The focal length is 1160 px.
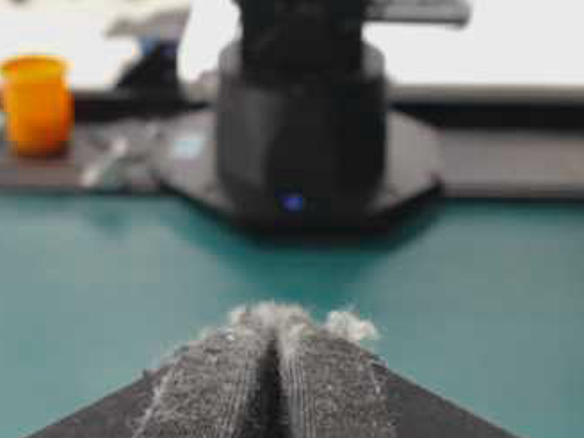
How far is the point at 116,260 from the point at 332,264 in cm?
14.1

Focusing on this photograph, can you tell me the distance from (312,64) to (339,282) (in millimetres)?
144

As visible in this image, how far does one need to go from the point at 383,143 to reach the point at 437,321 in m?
0.171

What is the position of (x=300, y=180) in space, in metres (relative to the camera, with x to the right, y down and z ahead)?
(0.005, -0.026, 0.795)

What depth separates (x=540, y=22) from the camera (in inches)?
49.22

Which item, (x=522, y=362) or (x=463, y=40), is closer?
(x=522, y=362)

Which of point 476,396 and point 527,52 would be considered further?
point 527,52

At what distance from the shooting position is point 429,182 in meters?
0.833

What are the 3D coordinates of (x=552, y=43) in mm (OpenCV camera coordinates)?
(265, -178, 1189)

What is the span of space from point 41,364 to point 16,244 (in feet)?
0.483

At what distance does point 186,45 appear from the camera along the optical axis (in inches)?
43.42

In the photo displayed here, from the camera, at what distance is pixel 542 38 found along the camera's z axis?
3.937ft

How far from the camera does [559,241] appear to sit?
0.802 metres

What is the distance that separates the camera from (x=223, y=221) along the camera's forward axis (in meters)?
0.810

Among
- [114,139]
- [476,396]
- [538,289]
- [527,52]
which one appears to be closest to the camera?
[476,396]

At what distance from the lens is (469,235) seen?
0.803 metres

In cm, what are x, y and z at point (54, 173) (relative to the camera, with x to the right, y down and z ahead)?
(-17.8, -3.4, 87.4)

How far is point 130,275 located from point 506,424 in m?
0.264

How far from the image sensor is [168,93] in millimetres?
997

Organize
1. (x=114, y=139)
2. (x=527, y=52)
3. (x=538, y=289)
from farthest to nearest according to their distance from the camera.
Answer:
(x=527, y=52), (x=114, y=139), (x=538, y=289)

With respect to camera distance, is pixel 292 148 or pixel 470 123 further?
pixel 470 123

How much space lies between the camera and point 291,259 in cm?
76.5

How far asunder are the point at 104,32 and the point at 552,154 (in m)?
0.490
